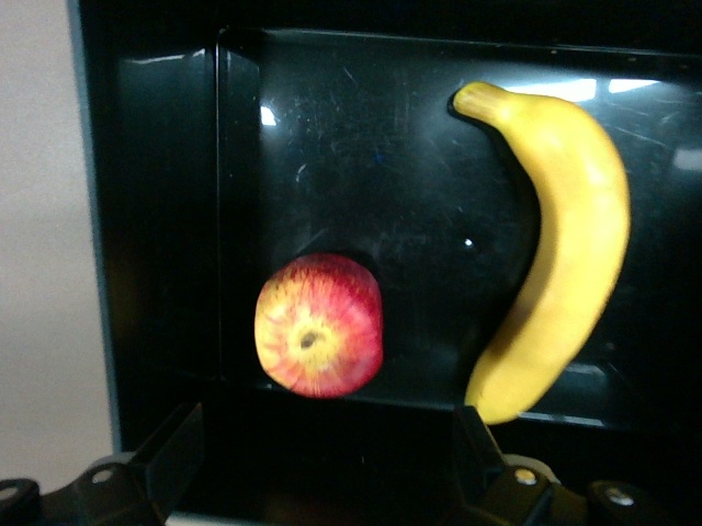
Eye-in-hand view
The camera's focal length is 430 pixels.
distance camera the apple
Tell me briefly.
The apple sits 19.8 cm from the camera.
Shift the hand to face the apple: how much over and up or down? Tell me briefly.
To aim the arm at the apple, jog it 0.6 cm left and 3.2 cm up.
